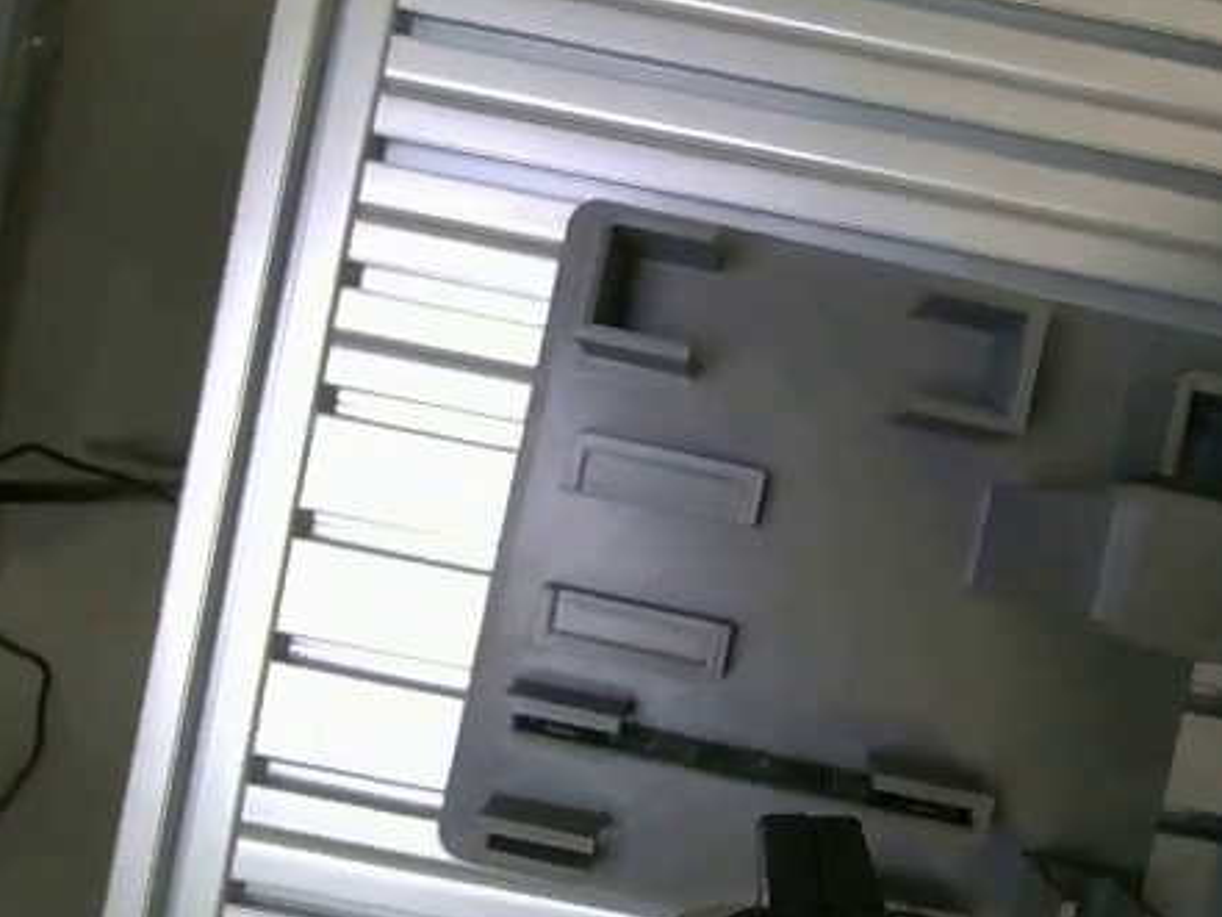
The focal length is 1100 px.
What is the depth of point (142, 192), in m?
1.163
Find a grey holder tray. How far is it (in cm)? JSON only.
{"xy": [874, 541], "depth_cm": 33.3}
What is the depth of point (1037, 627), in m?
0.334
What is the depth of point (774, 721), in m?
0.334
